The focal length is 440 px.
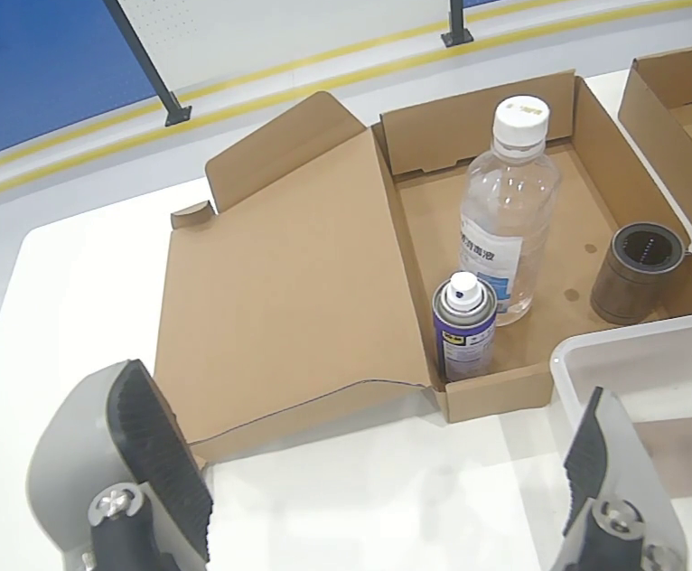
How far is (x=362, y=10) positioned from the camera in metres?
2.296

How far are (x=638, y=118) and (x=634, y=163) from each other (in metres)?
0.120

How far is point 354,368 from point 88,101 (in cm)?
275.9

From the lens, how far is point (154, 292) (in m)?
0.509

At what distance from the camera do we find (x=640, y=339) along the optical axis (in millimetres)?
250

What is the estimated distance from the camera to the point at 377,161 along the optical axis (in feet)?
1.474

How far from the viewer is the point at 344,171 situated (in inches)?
18.39

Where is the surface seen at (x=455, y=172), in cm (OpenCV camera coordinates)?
(12.4, -12.6, 50.9)

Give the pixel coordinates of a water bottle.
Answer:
(509, 215)

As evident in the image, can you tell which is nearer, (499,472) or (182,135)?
(499,472)

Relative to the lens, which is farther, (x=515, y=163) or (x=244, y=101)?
(x=244, y=101)

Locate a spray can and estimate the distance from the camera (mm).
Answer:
[464, 322], 284 mm

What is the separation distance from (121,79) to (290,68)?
2.838 ft

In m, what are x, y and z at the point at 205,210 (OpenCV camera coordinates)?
(-0.166, -0.088, 0.544)

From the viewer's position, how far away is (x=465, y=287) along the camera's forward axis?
11.00 inches

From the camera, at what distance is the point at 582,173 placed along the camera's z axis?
46.5 cm

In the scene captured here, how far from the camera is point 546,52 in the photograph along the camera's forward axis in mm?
2124

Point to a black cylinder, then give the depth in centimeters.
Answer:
(638, 270), 30.4 centimeters

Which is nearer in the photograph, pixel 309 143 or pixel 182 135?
pixel 309 143

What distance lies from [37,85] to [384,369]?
284.5cm
